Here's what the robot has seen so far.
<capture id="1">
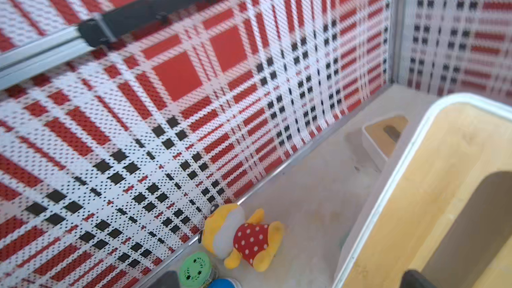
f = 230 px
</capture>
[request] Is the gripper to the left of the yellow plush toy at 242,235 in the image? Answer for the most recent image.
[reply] no
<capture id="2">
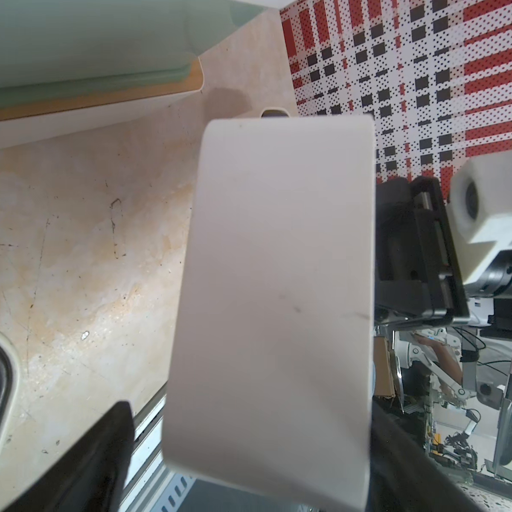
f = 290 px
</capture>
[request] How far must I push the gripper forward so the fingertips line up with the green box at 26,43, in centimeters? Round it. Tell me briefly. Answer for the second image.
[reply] 7cm in the pointing direction.
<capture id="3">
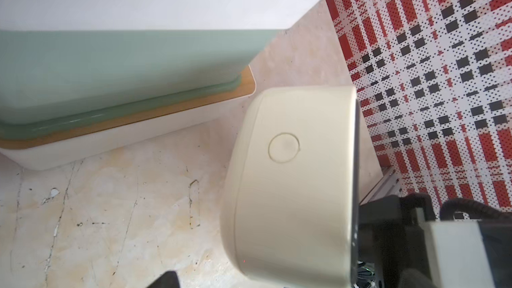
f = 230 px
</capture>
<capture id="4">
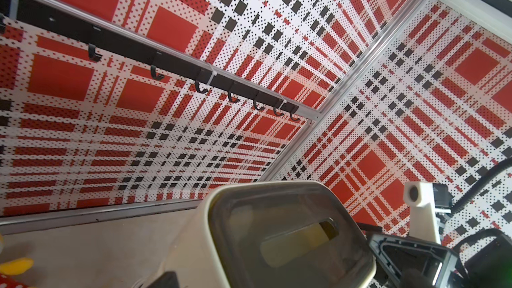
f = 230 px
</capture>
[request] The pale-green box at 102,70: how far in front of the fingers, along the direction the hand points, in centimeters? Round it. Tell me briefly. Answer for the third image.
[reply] Approximately 6cm.
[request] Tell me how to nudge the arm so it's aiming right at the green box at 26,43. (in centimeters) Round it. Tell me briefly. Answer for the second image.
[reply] Correction is 8cm left and 11cm up.
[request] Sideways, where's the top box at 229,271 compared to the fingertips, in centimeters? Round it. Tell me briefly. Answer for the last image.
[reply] Best guess: 4cm left.
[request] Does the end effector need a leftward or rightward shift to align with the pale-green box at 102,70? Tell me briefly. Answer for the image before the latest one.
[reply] From what I can see, left.
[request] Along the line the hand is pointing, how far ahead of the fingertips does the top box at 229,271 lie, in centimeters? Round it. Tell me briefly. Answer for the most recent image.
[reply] 3cm in the pointing direction.
